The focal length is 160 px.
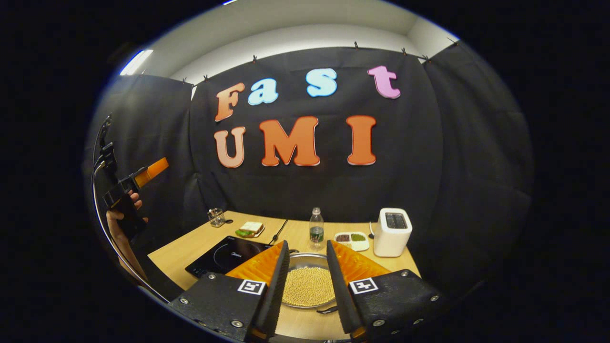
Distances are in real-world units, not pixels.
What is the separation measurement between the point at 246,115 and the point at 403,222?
1.028 metres

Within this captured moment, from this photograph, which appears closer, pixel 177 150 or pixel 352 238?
pixel 352 238

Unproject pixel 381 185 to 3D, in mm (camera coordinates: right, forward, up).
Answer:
(425, 789, -67)

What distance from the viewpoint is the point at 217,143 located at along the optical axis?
0.889 metres

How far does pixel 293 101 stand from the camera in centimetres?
75.5

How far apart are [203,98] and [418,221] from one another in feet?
5.839

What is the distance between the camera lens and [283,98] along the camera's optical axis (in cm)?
75.8

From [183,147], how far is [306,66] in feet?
3.385

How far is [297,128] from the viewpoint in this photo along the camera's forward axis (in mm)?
790

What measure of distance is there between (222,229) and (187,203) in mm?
439

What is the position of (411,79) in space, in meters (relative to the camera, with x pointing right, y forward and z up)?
(0.649, 0.586, 0.668)

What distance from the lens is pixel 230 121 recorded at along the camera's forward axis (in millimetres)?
841

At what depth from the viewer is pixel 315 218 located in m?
0.561

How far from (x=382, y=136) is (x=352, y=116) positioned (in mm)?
204

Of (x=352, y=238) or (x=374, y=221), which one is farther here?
(x=374, y=221)

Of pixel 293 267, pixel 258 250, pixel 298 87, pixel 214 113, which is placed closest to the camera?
pixel 293 267

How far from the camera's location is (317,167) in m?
0.830

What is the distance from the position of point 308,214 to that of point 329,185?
246 mm

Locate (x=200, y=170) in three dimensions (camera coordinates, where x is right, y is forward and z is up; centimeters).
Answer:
(-80.7, 96.4, 3.8)

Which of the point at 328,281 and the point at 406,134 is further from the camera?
the point at 406,134

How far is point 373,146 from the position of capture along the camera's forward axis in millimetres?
751

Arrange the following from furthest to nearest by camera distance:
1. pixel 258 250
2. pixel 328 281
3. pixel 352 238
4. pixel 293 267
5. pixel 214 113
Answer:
pixel 214 113 → pixel 352 238 → pixel 258 250 → pixel 293 267 → pixel 328 281

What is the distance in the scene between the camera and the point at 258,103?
783mm
